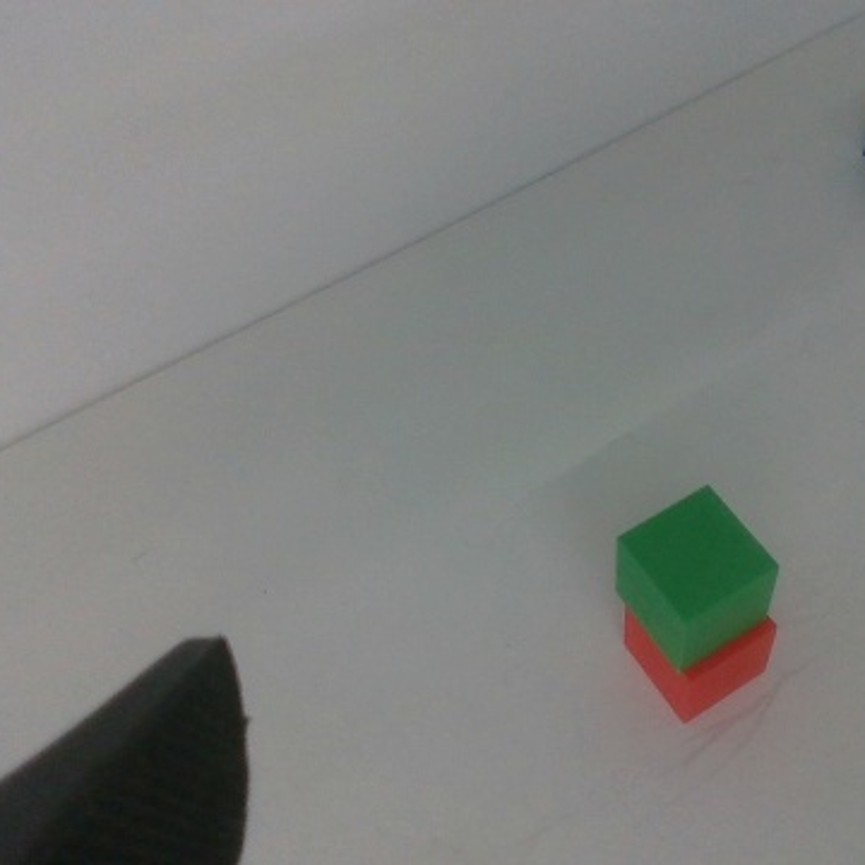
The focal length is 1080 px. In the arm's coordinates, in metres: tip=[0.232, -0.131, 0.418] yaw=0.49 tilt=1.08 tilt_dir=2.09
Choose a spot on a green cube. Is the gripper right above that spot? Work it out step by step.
Green cube: pixel (693, 573)
Going straight down, the gripper lands: below the picture
Error right in the picture ≈ 0.038 m
Error up in the picture ≈ 0.188 m
Picture right, in the arm's axes = (cos(yaw), sin(yaw)) = (cos(0.49), sin(0.49)) = (0.882, 0.471)
Picture up, in the arm's axes = (-sin(yaw), cos(yaw)) = (-0.471, 0.882)
Move = error right × picture right + error up × picture up = 0.038 × (0.882, 0.471) + 0.188 × (-0.471, 0.882) = (-0.055, 0.184) m
Target = tip + move = (0.232, -0.131) + (-0.055, 0.184) = (0.177, 0.053) m
Distance to move = √((-0.055)² + 0.184²) = 0.192 m
Lined up (within 0.02 m)? 0.192 ≥ 0.02, so no
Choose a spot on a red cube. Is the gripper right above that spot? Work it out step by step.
Red cube: pixel (702, 666)
Going straight down, the gripper lands: below the picture
Error right in the picture ≈ 0.041 m
Error up in the picture ≈ 0.173 m
Picture right, in the arm's axes = (cos(yaw), sin(yaw)) = (cos(0.49), sin(0.49)) = (0.882, 0.471)
Picture up, in the arm's axes = (-sin(yaw), cos(yaw)) = (-0.471, 0.882)
Move = error right × picture right + error up × picture up = 0.041 × (0.882, 0.471) + 0.173 × (-0.471, 0.882) = (-0.045, 0.172) m
Target = tip + move = (0.232, -0.131) + (-0.045, 0.172) = (0.187, 0.041) m
Distance to move = √((-0.045)² + 0.172²) = 0.178 m
Lined up (within 0.02 m)? 0.178 ≥ 0.02, so no
